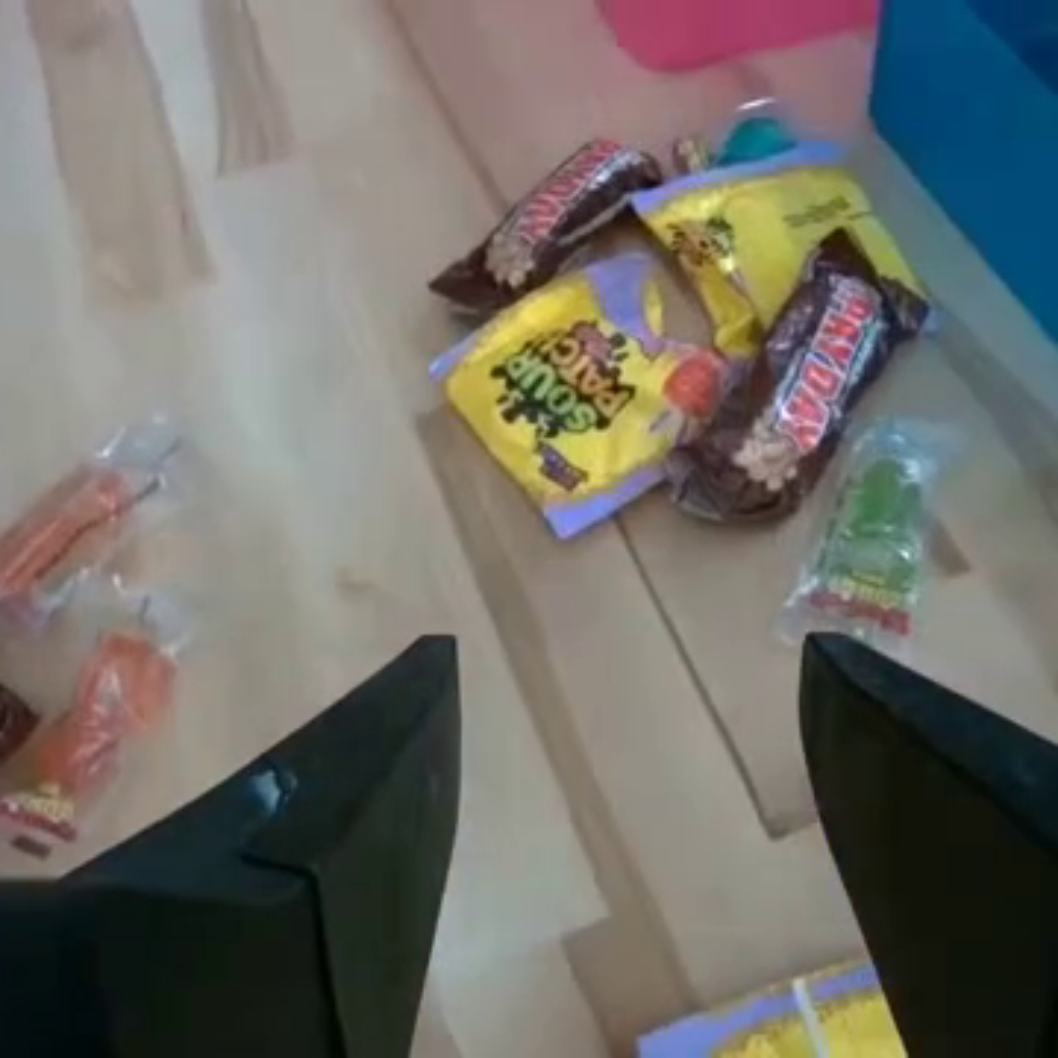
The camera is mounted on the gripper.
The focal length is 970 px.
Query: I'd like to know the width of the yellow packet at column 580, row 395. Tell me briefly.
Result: About 0.060 metres.
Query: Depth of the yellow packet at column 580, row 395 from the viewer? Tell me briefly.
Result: Estimated at 0.283 metres.
